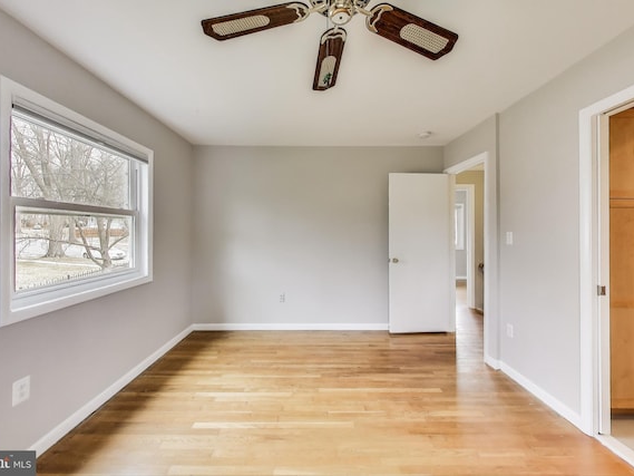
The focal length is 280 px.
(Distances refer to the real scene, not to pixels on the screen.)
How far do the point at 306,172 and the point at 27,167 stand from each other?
2552 millimetres

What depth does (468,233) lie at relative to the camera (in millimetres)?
4695

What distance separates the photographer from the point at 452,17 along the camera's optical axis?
1444 millimetres

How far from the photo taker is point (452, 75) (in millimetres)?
1967

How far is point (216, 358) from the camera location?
9.15 feet

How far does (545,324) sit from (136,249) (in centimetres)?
344

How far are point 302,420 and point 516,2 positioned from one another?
103 inches

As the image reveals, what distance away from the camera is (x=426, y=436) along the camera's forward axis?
5.71 ft

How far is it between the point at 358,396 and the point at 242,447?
91 centimetres

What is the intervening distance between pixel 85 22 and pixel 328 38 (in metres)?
1.28

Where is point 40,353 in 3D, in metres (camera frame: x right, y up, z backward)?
(-1.55, -0.65, -1.58)

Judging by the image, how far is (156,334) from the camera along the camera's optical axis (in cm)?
278

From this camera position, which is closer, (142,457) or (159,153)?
(142,457)

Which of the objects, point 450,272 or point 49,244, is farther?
point 450,272

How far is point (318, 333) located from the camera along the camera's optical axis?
3.49 m

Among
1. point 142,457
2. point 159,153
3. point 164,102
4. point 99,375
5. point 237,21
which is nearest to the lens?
point 237,21

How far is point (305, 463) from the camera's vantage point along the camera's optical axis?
60.6 inches

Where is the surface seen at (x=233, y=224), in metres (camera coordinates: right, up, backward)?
(-1.07, 0.17, -3.61)

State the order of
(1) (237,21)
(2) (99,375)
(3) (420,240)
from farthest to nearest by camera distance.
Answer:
(3) (420,240) → (2) (99,375) → (1) (237,21)

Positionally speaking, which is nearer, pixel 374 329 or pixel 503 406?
pixel 503 406

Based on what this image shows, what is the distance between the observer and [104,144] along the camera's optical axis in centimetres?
210

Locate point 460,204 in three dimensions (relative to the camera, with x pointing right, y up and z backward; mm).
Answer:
(3762, 871, -7446)

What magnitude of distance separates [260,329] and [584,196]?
332 centimetres
